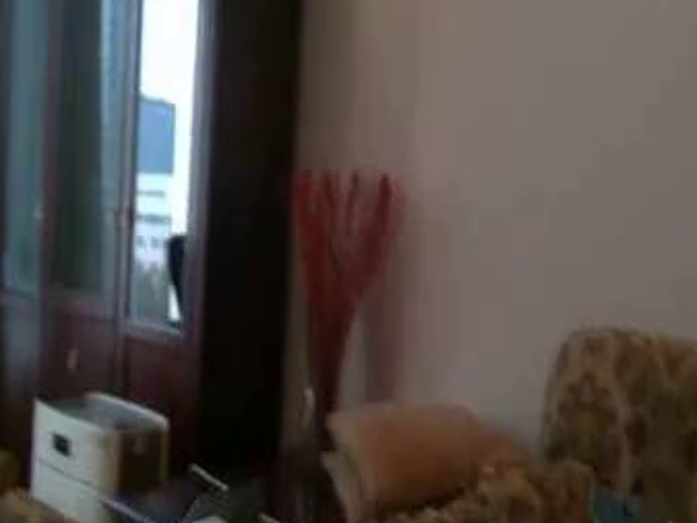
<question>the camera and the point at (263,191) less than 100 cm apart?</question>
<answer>Nope.</answer>
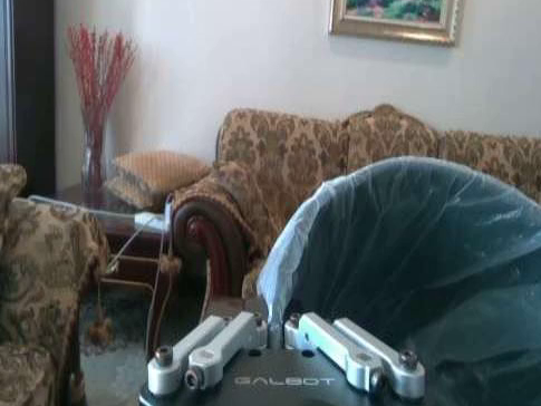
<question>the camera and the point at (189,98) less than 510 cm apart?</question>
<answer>Yep.</answer>
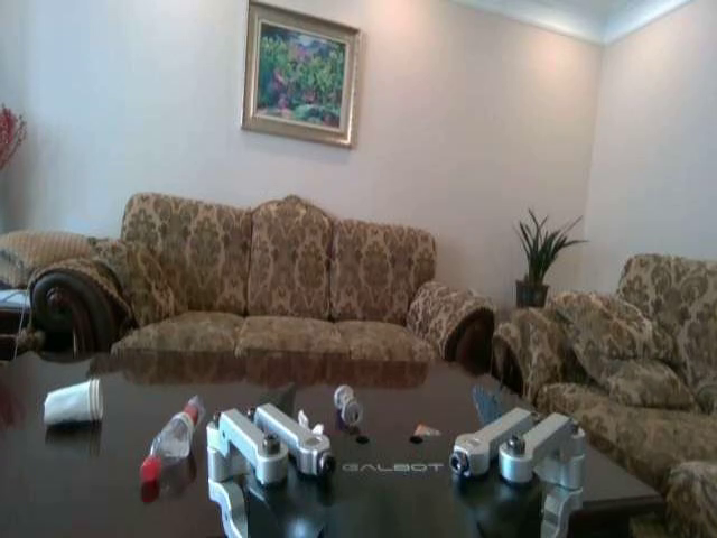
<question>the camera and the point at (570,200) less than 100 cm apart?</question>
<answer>Nope.</answer>
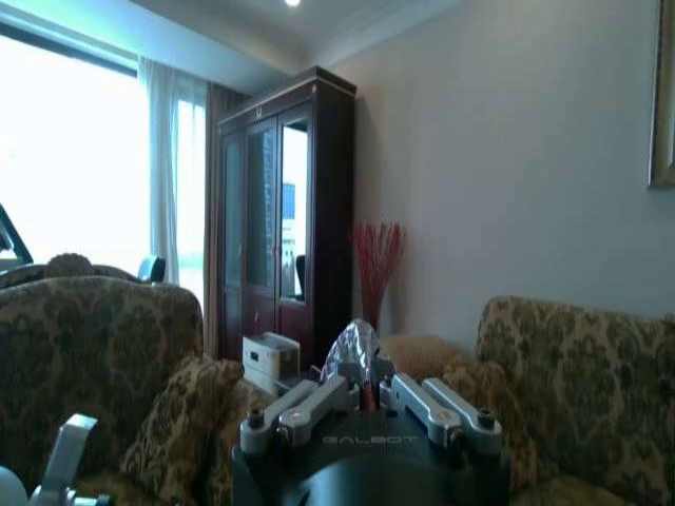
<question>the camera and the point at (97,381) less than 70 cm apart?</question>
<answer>Nope.</answer>
